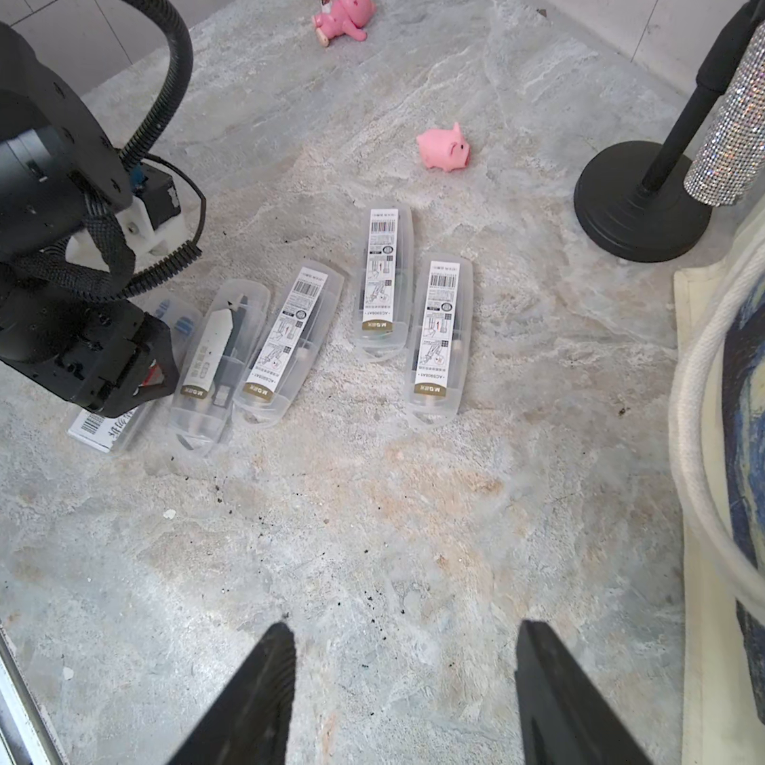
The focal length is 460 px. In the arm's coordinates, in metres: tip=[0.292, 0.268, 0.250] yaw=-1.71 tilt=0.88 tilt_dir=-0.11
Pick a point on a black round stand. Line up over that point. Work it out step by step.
Black round stand: pixel (646, 226)
Where the gripper would land: (419, 611)
Offset right in the image ≈ 0.192 m
Offset up in the image ≈ 0.279 m
Image right, in the arm's axes = (cos(yaw), sin(yaw)) = (cos(-1.71), sin(-1.71)) = (-0.139, -0.990)
Image up, in the arm's axes = (-sin(yaw), cos(yaw)) = (0.990, -0.139)
Move = offset right × image right + offset up × image up = 0.192 × (-0.139, -0.990) + 0.279 × (0.990, -0.139) = (0.250, -0.229) m
Target = tip + move = (0.292, 0.268) + (0.250, -0.229) = (0.542, 0.039) m
Distance to move = √(0.250² + (-0.229)²) = 0.339 m
Lined up to begin with (within 0.02 m)? 0.339 ≥ 0.02, so no
